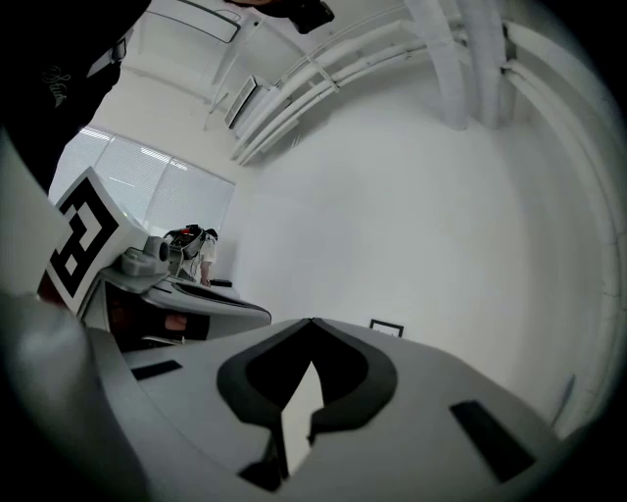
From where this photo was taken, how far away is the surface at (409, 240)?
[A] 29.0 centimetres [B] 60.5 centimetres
B
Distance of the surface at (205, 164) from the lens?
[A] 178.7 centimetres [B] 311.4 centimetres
A
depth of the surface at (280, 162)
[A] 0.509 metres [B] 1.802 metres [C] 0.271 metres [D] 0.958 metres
B
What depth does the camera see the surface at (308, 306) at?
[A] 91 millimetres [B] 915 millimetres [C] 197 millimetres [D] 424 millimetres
B
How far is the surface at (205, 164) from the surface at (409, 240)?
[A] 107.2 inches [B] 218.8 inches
A
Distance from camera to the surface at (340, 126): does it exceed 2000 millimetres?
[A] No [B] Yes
A
